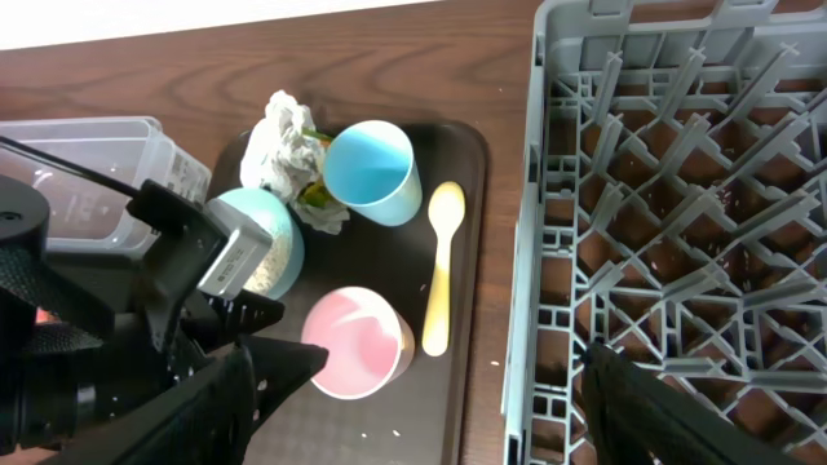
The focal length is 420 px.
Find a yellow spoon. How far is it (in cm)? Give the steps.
Pixel: (446, 207)
Edge pixels: (440, 354), (447, 183)
Size in the image = √((447 - 440)² + (354 - 183)²) = 171 px
True size ≈ 15.6 cm
Depth = focal length × true size / size in the image = 420 × 15.6 / 171 = 38.3 cm
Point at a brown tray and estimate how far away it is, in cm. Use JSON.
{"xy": [323, 430], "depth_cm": 36.4}
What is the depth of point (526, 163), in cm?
29.0
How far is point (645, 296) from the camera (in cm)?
32.4
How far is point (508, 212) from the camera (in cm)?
38.3
